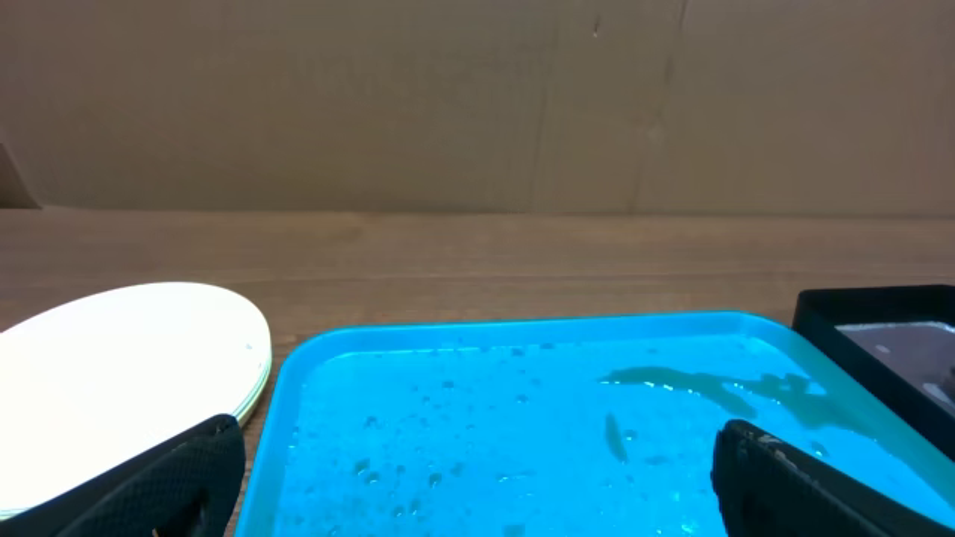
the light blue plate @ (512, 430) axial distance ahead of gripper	16.4 centimetres
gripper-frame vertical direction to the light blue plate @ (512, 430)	Down
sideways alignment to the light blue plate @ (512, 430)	Right by 2.1 centimetres
